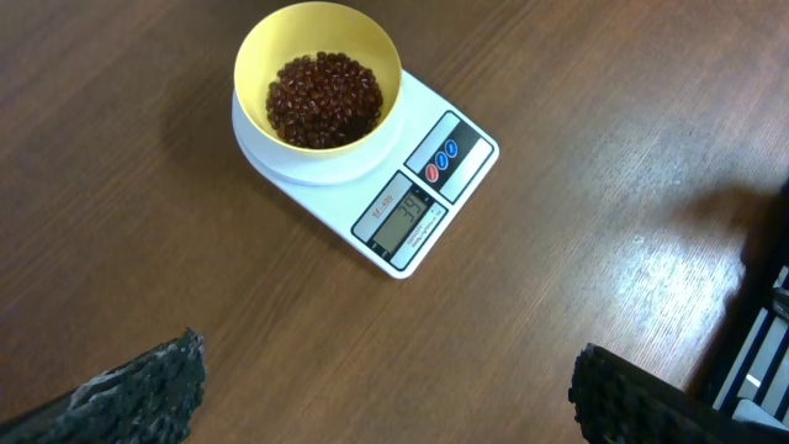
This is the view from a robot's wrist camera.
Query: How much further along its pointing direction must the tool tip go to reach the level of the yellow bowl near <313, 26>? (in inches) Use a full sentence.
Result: Along the tool axis, the yellow bowl near <313, 26> sits beyond the tool tip by 11.0 in.
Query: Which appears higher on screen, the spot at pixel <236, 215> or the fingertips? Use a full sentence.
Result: In the shot, the spot at pixel <236, 215> appears higher than the fingertips.
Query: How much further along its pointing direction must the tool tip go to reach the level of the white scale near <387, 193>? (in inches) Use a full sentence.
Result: Along the tool axis, the white scale near <387, 193> sits beyond the tool tip by 9.6 in.
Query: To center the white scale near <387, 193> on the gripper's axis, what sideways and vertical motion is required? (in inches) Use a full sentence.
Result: The gripper should go 0.2 in to the left and 2.1 in down.
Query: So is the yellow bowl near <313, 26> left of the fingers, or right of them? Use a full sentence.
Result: With respect to the fingers, the yellow bowl near <313, 26> is located on the left.
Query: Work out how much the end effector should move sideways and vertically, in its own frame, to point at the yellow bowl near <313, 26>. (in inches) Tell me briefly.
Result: It's 2.5 in to the left and 2.9 in up.
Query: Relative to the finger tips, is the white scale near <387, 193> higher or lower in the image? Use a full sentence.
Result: The white scale near <387, 193> is higher in the image.
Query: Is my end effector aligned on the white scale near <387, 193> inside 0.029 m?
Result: no
